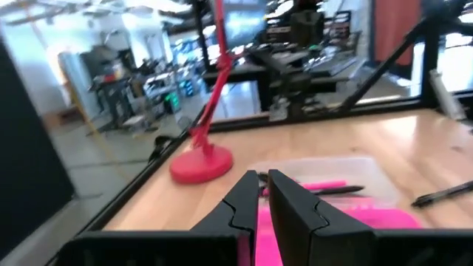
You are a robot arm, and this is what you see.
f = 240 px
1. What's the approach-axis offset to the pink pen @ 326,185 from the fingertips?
25.1 centimetres
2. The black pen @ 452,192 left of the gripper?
no
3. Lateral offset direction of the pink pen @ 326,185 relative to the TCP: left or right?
right
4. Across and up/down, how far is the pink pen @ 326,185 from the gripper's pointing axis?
right: 13.5 centimetres, down: 15.9 centimetres
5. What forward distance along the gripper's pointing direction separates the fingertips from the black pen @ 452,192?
19.8 centimetres
